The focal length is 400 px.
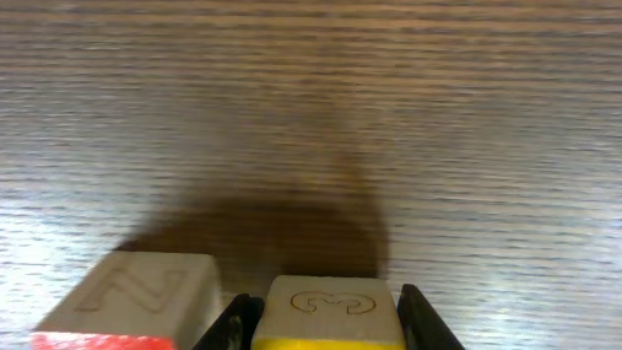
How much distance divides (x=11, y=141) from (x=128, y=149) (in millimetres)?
30

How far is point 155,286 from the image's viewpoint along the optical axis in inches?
3.70

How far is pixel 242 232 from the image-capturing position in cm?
10.4

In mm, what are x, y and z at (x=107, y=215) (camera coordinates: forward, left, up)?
(105, 53, -11)

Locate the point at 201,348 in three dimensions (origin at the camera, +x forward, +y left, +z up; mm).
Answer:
(68, 19, -30)

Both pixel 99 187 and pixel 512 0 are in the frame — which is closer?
pixel 512 0

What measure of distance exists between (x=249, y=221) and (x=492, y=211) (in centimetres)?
6.1

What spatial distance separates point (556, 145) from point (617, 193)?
0.067ft

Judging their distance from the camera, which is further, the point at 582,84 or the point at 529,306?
the point at 529,306

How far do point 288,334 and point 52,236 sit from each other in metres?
0.07

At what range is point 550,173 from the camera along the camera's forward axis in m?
0.09

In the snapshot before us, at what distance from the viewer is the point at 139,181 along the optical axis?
10.1cm

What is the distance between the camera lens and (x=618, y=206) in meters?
0.09

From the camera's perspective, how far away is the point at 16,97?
0.313 ft

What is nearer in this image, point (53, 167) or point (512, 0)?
point (512, 0)

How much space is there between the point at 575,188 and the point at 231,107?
0.275 feet

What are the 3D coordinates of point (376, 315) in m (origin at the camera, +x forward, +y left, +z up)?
(0.083, -0.014, -0.029)

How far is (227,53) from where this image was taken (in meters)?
0.09

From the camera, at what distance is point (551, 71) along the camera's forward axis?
0.09 m

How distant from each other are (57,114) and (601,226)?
0.14 meters

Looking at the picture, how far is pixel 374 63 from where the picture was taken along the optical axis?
0.285ft
